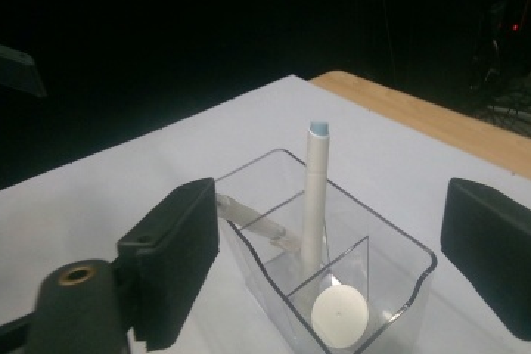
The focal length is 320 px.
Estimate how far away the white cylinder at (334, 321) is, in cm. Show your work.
Actual size ≈ 2.6 cm
Edge pixels: (319, 337), (361, 295)
Size in pixels = √((361 - 319)² + (337 - 295)²) = 59 px
Depth = focal length × actual size / size in pixels = 320 × 2.6 / 59 = 14.1 cm
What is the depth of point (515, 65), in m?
1.718
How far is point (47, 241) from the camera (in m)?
0.330
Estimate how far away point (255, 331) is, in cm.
23.0
